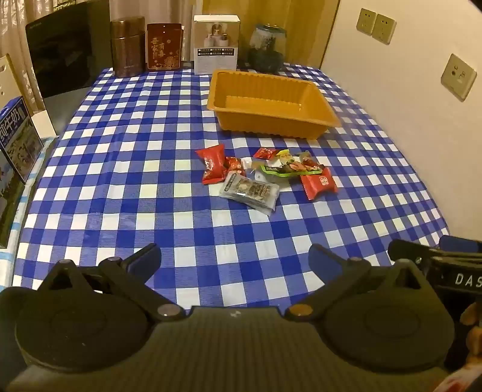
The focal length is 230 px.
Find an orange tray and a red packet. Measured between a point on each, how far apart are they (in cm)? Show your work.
Orange tray: pixel (246, 101), depth ~ 54.3 cm
Red packet: pixel (213, 155), depth ~ 36.0 cm
Gap in the image plane ~ 18.3 cm
Depth gap = 54.3 - 36.0 = 18.3 cm
Straight-line distance = sqrt(gap in the image plane**2 + depth gap**2) = sqrt(18.3**2 + 18.3**2) = 25.9 cm
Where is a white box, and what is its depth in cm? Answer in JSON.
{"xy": [216, 33], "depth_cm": 53.0}
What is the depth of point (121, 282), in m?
0.07
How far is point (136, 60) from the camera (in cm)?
56.0
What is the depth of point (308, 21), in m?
0.64
